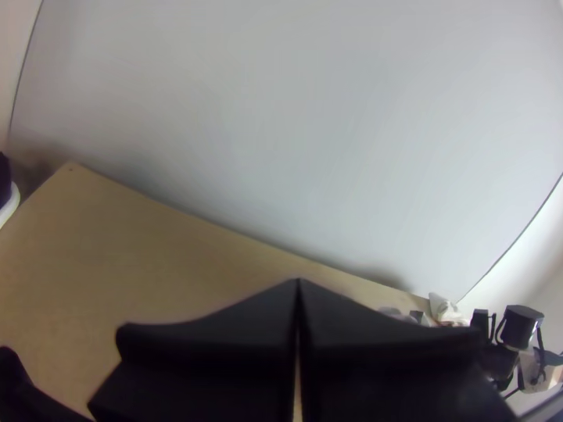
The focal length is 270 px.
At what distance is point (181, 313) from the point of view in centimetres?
34.4

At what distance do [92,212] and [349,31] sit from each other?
596 mm

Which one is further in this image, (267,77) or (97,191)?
(267,77)

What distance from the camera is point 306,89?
1.704ft

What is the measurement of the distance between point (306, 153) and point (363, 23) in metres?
0.32

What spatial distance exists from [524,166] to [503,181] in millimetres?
124

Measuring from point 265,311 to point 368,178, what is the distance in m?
0.64

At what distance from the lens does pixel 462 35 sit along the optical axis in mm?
438

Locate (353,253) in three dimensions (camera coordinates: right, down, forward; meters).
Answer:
(0.214, 0.128, 0.784)

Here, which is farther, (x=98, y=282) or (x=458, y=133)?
(x=458, y=133)

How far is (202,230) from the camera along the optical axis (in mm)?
512

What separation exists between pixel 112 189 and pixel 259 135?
1.084 ft

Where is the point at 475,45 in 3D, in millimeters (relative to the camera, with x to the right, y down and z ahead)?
(479, -423, 448)

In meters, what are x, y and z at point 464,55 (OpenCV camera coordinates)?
(0.441, -0.390, 0.467)

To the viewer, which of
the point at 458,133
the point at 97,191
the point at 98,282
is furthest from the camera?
the point at 458,133

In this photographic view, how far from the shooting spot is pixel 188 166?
0.59 meters

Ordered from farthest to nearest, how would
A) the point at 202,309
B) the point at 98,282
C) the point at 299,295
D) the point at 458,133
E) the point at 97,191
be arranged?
the point at 458,133, the point at 97,191, the point at 202,309, the point at 98,282, the point at 299,295

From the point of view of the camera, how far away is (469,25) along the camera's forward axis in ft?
1.38

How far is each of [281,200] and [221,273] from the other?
0.889ft

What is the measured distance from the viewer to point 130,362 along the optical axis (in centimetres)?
3.8

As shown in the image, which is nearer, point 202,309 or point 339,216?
point 202,309

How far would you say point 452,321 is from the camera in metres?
0.64

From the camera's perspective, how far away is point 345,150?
0.60 meters
